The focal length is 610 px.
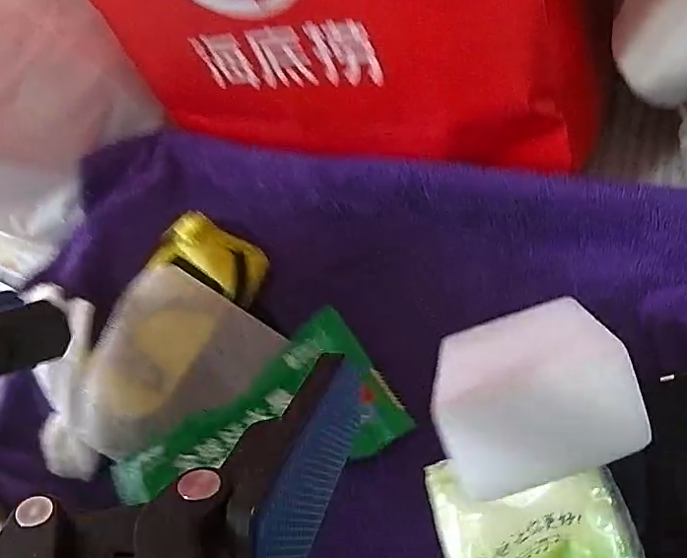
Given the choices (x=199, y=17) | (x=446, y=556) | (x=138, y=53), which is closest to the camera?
(x=446, y=556)

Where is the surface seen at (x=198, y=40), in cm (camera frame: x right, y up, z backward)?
(-7.1, 10.2, -25.6)

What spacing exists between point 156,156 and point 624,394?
0.283m

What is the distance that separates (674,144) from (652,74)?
0.214ft

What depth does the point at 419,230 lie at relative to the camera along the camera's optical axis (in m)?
0.260

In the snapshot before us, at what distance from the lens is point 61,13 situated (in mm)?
313

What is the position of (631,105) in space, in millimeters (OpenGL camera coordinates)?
(137, 84, -262)

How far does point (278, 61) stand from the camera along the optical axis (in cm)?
24.4

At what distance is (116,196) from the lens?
32.8cm

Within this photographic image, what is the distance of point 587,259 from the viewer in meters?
0.224

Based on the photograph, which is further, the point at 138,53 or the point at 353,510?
the point at 138,53

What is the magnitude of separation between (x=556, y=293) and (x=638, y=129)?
9.8 cm

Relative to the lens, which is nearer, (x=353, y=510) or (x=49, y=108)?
(x=353, y=510)

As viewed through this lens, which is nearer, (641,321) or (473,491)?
(473,491)

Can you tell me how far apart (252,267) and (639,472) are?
0.189 m

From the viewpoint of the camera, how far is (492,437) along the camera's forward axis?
14.5 centimetres

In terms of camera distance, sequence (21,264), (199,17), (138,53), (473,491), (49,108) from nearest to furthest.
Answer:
(473,491)
(199,17)
(138,53)
(49,108)
(21,264)

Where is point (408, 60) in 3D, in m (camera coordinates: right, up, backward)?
(0.022, 0.080, -0.213)

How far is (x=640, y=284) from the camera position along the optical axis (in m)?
0.209

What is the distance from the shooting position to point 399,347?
0.807ft

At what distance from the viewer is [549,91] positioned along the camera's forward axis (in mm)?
204

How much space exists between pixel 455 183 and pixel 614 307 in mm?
81

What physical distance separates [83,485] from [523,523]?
0.208 metres
